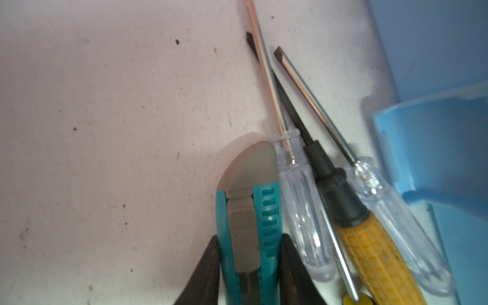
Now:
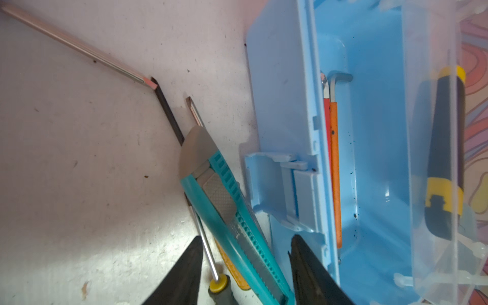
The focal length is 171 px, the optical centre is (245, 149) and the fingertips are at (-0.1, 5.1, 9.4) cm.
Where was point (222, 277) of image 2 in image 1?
[363, 298]
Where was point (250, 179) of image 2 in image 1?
[391, 148]
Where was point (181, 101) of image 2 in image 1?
[269, 60]
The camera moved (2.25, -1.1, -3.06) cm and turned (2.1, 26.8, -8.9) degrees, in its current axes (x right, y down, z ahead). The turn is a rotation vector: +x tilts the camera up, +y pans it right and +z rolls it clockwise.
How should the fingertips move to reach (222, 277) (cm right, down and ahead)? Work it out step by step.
Match in image 1: (363, 298)
Lens distortion: small
Corrected for the turn = (363, 298) rotated by (-2.1, -26.8, 8.9) degrees = (250, 295)
Disparity in x = 250 − 222 = 28 px
Pixels from centre = 250 − 245 = 5 px
Depth = (focal length × move right − pixels from centre × move ahead) / disparity = (171 × 2.25 − 5 × (-3.06)) / 28 = (384.75 − (-15.3)) / 28 = 400.05 / 28 = 14.3 cm
Right of the camera ≈ -1.9 cm
Down from the camera ≈ 10.0 cm
From the fingertips = (right, down, depth) − fingertips = (-1.9, 10.0, 14.3) − (-0.1, 5.1, 9.4) = (-1.8, 4.9, 4.9) cm
Between the fingers? no
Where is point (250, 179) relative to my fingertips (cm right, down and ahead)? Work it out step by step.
Match in image 1: (391, 148)
Lens distortion: small
Corrected for the turn = (391, 148) rotated by (-2.1, -26.8, 8.9) degrees = (285, 166)
Disparity in x = 285 − 250 = 35 px
Pixels from centre = 285 − 245 = 40 px
Depth = (focal length × move right − pixels from centre × move ahead) / disparity = (171 × 2.25 − 40 × (-3.06)) / 35 = (384.75 − (-122.4)) / 35 = 507.15 / 35 = 14.5 cm
Right of the camera = (x − centre x) × depth / focal length = (250 − 245) × 14.5 / 171 = 0.4 cm
Down from the camera = (y − centre y) × depth / focal length = (179 − 149) × 14.5 / 171 = 2.5 cm
From the fingertips = (right, down, depth) − fingertips = (0.4, 2.5, 14.5) − (-0.1, 5.1, 9.4) = (0.5, -2.6, 5.1) cm
Between the fingers? no
